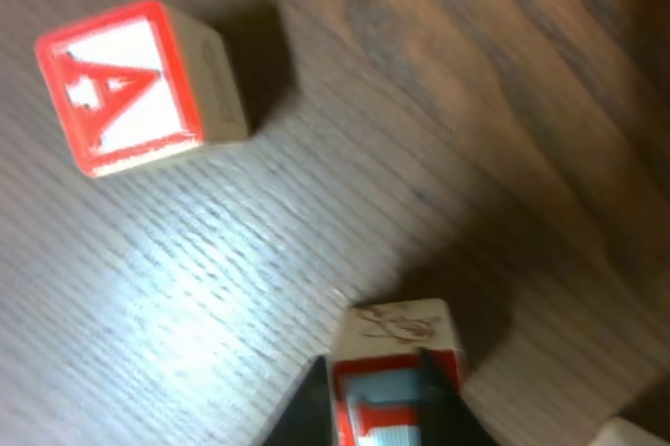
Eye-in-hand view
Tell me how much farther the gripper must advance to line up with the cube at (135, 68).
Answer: about 0.022 metres
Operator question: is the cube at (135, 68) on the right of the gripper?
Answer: nope
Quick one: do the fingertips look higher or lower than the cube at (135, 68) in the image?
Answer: lower
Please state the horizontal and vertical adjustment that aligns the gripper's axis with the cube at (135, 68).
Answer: left 0.045 metres / up 0.063 metres
